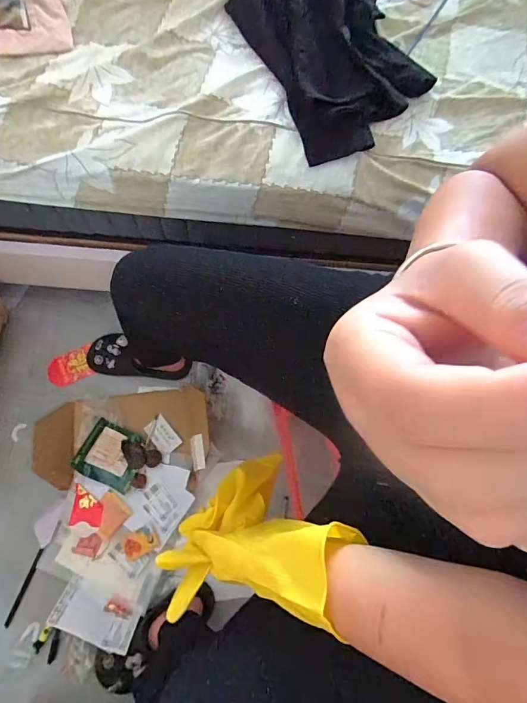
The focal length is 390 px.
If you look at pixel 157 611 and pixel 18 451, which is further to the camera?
pixel 18 451

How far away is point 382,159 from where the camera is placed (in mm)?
617

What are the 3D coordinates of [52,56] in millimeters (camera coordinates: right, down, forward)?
(-364, -507, 616)

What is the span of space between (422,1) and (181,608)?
1056mm

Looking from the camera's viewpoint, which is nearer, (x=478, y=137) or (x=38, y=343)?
(x=478, y=137)

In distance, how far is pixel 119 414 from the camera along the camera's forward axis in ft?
3.11

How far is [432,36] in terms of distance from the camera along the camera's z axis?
0.69 metres

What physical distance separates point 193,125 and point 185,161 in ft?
0.20

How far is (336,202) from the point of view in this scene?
63.9cm

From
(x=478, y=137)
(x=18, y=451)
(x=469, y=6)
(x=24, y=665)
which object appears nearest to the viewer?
(x=478, y=137)

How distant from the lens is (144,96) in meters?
0.61

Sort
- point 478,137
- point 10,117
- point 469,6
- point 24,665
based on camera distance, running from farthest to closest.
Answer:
1. point 24,665
2. point 469,6
3. point 478,137
4. point 10,117

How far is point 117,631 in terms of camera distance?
79.3 centimetres

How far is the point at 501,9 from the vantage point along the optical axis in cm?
72.9

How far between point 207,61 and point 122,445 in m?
0.80

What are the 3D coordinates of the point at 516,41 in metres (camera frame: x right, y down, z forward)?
(0.465, -0.574, 0.711)

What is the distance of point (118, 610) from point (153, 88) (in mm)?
980

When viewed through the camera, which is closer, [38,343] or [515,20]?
[515,20]

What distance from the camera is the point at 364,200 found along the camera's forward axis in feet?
2.09

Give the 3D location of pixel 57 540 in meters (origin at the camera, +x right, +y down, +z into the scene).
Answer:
(-0.447, 0.401, 0.862)

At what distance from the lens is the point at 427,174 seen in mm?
627

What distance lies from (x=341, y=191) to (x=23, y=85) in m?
0.54

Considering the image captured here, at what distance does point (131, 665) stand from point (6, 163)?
910 millimetres
